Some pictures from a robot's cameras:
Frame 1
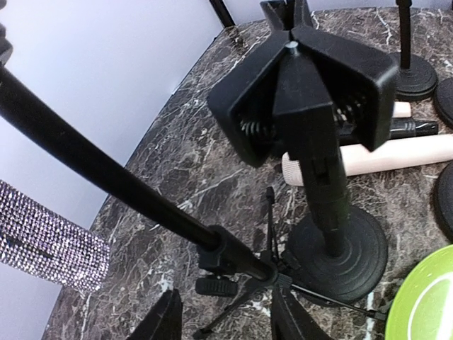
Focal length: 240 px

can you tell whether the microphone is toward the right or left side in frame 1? Left.
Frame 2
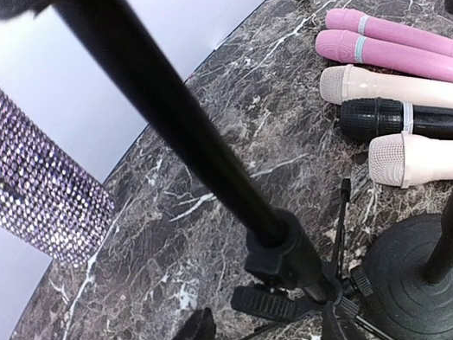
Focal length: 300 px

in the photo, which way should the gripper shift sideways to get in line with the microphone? Right.
